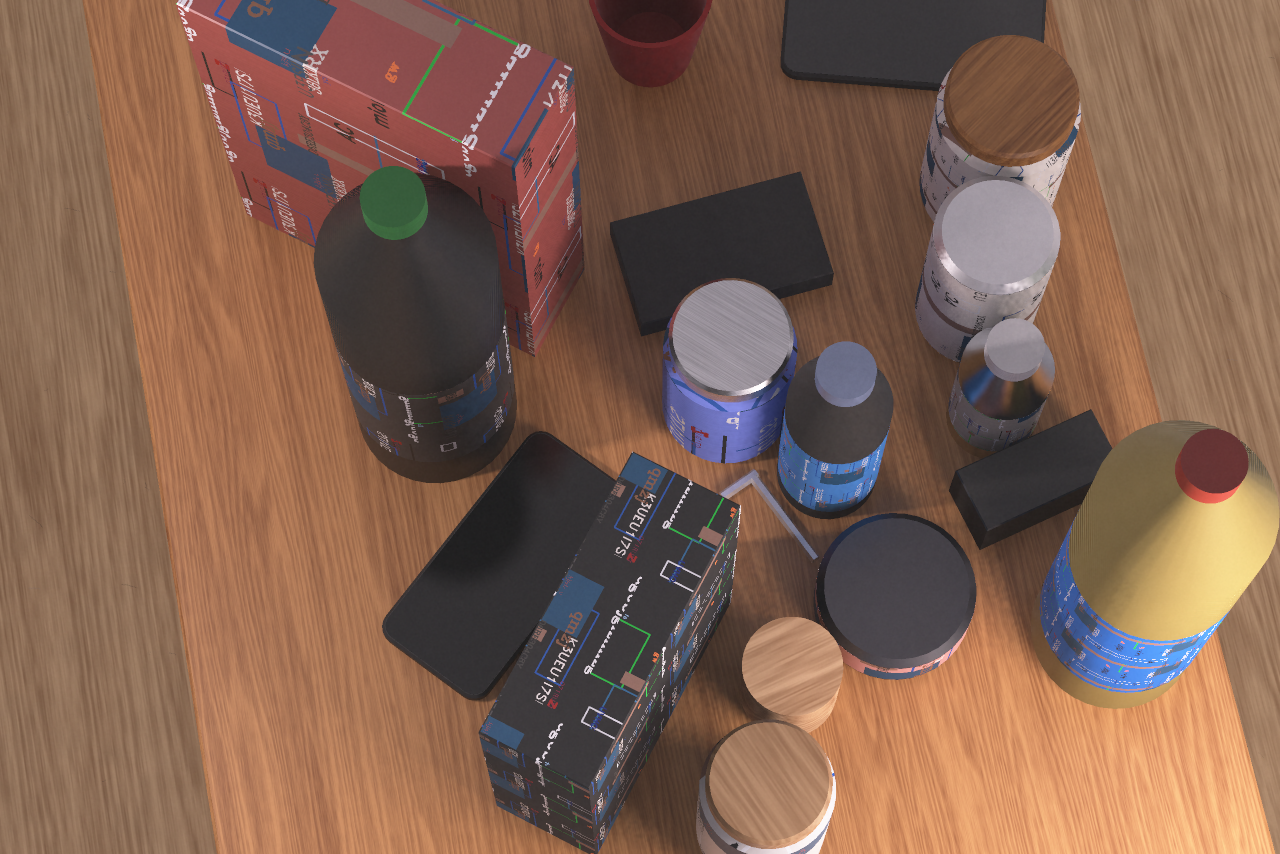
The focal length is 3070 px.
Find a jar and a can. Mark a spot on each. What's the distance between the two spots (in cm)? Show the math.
Jar: pixel (1002, 119), depth ≈ 159.8 cm
Can: pixel (895, 595), depth ≈ 162.0 cm
Offset in the image plane ≈ 25.5 cm
Depth offset = 162.0 − 159.8 = 2.2 cm
Straight-line distance = √(offset in the image plane² + depth offset²) = √(25.5² + 2.2²) = 25.6 cm
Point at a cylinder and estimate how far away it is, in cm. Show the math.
Location: (791, 673)
Edges: (781, 720), (802, 618)
Apparent size = √((802 − 781)² + (720 − 618)²) = 104 px
Physical size ≈ 5.5 cm
Distance = focal length × physical size / apparent size = 3070 × 5.5 / 104 = 162.4 cm
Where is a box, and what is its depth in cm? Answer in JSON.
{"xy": [612, 654], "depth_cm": 145.1}
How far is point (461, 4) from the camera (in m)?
1.761
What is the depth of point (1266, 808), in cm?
257.2
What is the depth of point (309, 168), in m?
1.589
